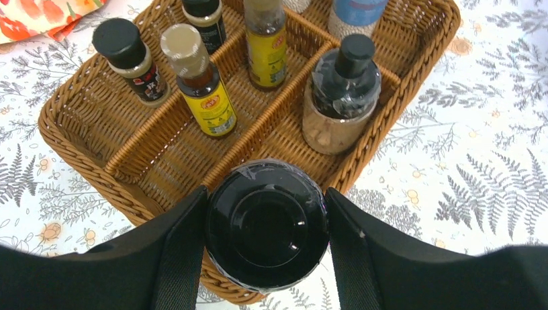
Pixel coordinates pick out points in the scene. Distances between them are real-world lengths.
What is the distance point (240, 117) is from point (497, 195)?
1.009 ft

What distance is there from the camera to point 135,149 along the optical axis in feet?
0.954

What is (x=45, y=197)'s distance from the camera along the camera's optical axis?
0.329 metres

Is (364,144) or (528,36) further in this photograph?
(528,36)

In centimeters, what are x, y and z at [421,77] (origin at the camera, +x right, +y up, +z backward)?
(15.0, 7.9, -29.3)

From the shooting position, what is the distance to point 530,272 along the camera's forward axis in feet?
0.120

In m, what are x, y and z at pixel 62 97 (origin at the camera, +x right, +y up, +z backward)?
(-0.218, 0.059, -0.294)

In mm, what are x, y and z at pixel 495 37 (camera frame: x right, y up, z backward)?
(294, 156, -381)

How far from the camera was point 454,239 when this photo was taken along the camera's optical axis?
31.0cm

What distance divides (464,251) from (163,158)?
0.348 metres

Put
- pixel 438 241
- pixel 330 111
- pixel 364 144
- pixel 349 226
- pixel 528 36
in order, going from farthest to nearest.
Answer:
1. pixel 528 36
2. pixel 438 241
3. pixel 364 144
4. pixel 330 111
5. pixel 349 226

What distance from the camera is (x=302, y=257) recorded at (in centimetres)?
12.2

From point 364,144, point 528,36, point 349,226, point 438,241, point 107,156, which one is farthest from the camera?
point 528,36

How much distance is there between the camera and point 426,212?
319 millimetres

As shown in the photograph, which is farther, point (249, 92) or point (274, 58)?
point (249, 92)

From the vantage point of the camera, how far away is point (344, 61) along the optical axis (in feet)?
0.686

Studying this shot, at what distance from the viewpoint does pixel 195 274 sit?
114 mm

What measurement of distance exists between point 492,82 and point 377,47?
152 mm

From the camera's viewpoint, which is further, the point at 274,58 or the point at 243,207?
the point at 274,58

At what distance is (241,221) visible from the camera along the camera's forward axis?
118 millimetres

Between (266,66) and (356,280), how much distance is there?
24.6 centimetres

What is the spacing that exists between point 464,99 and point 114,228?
0.443 meters

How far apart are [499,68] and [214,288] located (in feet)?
1.401
